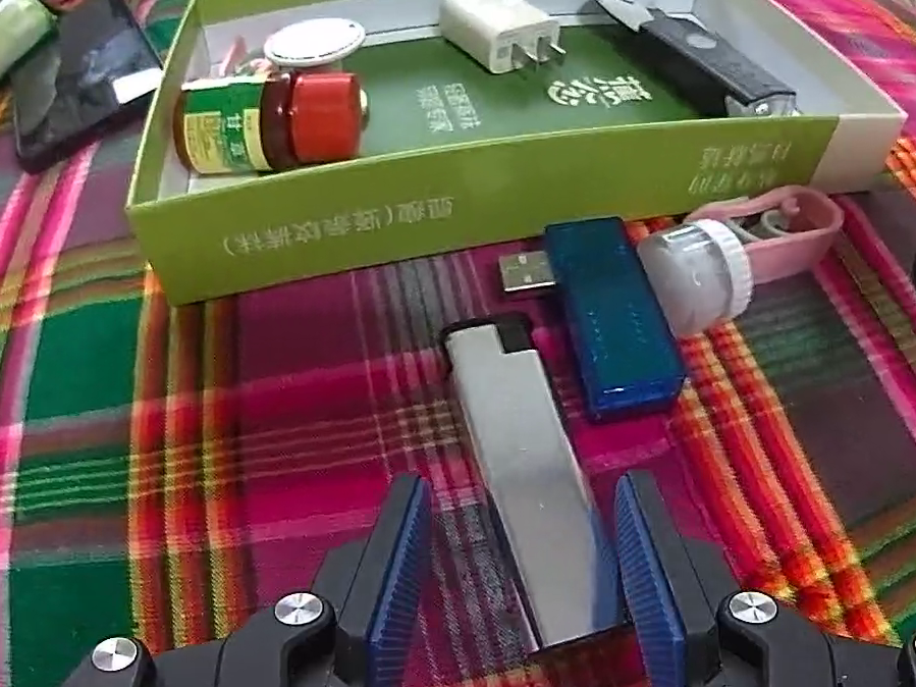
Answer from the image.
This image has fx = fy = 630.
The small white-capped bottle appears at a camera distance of 14cm.
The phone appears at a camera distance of 22cm.
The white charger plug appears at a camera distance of 22cm.
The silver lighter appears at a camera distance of 13cm.
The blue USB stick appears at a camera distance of 14cm.
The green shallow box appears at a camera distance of 16cm.
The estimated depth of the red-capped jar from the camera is 16cm.
